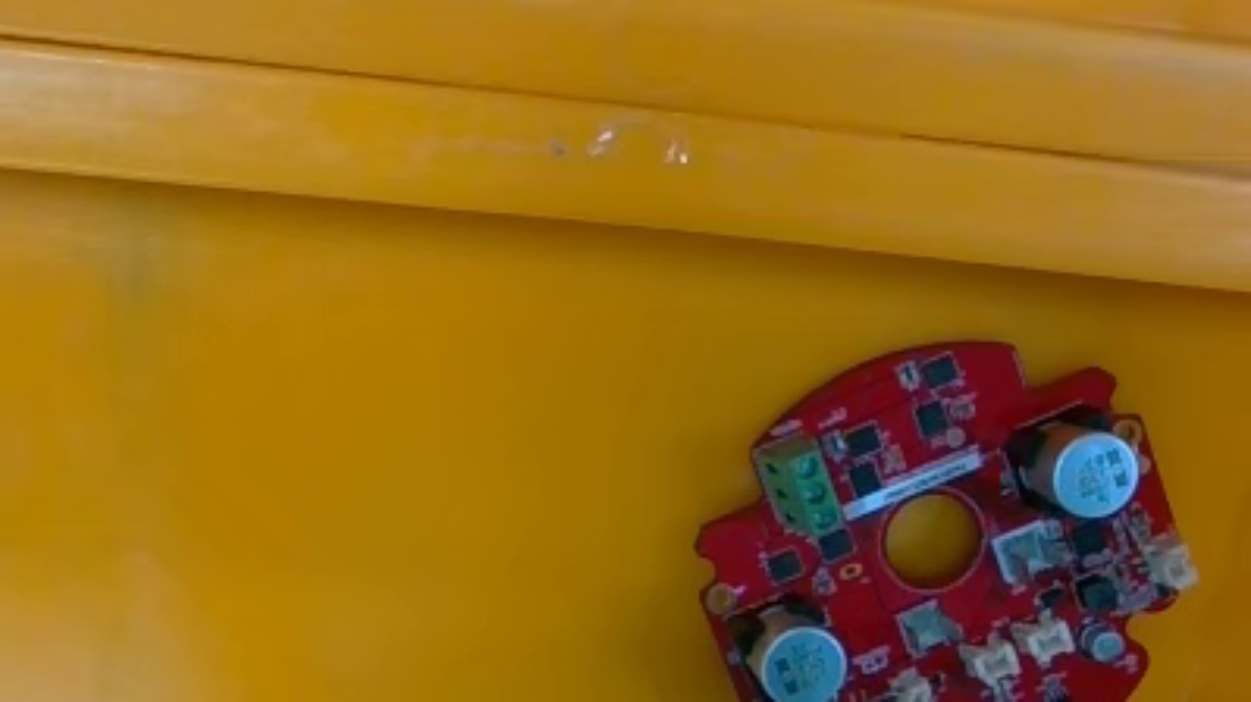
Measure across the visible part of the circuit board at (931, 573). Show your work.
Real size ≈ 8.9 cm
Endpoints: (720, 649), (1163, 491)
Apparent size = sqrt((1163 - 720)^2 + (649 - 491)^2) = 470 px
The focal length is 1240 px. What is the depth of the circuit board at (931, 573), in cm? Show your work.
Distance from the camera = focal length * real size / apparent size = 1240 * 8.9 / 470 = 23.5 cm
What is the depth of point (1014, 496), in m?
0.232
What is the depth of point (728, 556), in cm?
23.5
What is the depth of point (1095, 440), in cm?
21.6
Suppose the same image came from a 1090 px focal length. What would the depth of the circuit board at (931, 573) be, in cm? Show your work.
Distance from the camera = focal length * real size / apparent size = 1090 * 8.9 / 470 = 20.6 cm
